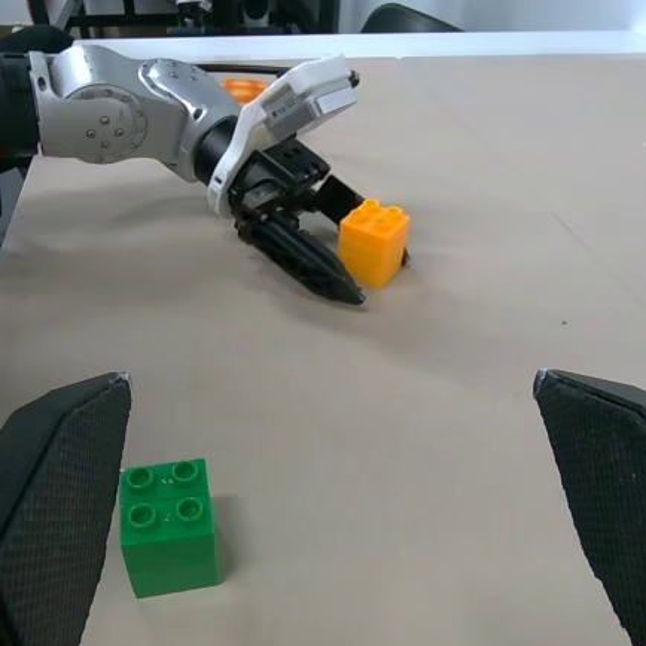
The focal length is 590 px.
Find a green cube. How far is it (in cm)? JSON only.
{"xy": [168, 532], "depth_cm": 18.9}
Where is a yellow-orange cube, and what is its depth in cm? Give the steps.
Location: (372, 232)
Opposite edges: (362, 282), (379, 205)
Apparent size = √((379 - 362)² + (282 - 205)²) = 79 px
True size ≈ 4.7 cm
Distance from the camera = focal length · true size / apparent size = 590 · 4.7 / 79 = 35.1 cm
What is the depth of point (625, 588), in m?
0.078
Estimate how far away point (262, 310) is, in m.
0.330
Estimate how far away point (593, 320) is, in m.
0.327
